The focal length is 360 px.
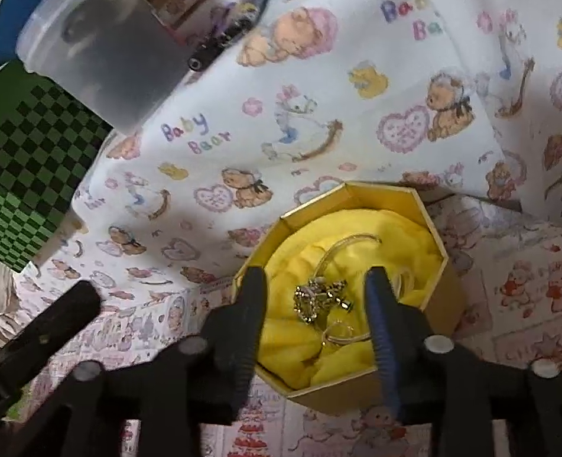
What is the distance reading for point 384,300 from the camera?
9.5 cm

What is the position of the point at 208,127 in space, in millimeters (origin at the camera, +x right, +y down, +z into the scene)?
(-38, -51, 180)

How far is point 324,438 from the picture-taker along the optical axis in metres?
0.17

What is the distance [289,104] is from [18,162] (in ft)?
0.76

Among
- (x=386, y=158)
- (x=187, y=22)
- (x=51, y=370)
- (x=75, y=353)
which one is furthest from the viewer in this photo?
(x=51, y=370)

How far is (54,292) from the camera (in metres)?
0.41

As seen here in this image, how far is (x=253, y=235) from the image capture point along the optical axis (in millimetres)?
260

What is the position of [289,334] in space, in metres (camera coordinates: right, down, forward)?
(0.004, 0.056, 0.187)

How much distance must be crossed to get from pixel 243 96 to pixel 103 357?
376 mm

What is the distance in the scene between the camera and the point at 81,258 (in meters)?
0.32

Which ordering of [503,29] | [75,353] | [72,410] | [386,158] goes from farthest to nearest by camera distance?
[75,353] > [386,158] > [503,29] > [72,410]

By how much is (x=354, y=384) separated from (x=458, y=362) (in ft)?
0.25

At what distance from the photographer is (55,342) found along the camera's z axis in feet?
0.47

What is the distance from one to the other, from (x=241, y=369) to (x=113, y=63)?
0.19 meters

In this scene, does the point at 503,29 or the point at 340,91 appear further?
the point at 340,91

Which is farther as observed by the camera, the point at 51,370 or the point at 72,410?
the point at 51,370

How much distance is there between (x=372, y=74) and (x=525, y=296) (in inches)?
5.10

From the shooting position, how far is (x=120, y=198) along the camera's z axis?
0.25 m

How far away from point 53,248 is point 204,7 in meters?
0.27

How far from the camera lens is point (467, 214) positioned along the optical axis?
0.19 metres

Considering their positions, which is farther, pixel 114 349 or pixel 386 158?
pixel 114 349

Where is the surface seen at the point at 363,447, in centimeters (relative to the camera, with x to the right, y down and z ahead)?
(3.7, 10.8, 14.9)

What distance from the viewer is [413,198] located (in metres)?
0.17
